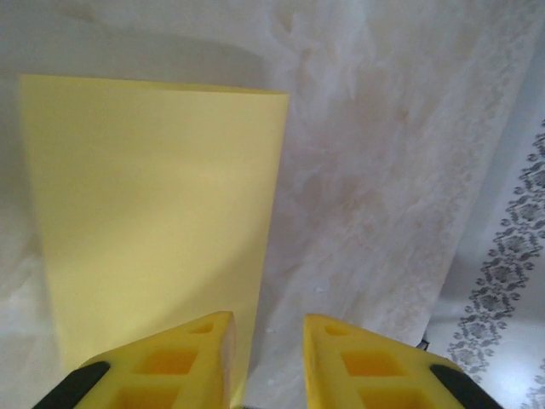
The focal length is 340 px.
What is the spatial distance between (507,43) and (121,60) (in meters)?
0.467

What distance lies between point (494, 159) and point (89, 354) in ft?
2.247

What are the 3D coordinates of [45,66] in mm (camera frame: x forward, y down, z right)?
(94, -40, -63)

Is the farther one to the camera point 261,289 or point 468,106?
point 468,106

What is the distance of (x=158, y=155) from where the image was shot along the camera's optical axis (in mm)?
116

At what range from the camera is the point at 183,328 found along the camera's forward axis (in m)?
0.079

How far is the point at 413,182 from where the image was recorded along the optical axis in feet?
1.071

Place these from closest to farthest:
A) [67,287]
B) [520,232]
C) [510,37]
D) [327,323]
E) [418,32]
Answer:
[327,323]
[67,287]
[418,32]
[510,37]
[520,232]

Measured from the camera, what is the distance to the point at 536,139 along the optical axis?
0.559 metres

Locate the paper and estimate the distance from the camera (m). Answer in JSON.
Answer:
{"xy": [153, 196], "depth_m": 0.121}

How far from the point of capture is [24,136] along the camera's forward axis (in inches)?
3.77

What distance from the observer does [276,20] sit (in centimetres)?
14.5

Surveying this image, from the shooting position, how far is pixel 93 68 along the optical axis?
0.102 meters

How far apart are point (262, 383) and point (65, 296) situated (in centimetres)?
17.5

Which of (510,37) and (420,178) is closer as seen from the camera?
(420,178)

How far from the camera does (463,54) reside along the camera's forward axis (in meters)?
0.310

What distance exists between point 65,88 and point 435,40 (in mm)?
268

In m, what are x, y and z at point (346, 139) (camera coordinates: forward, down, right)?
(0.215, -0.044, 0.051)
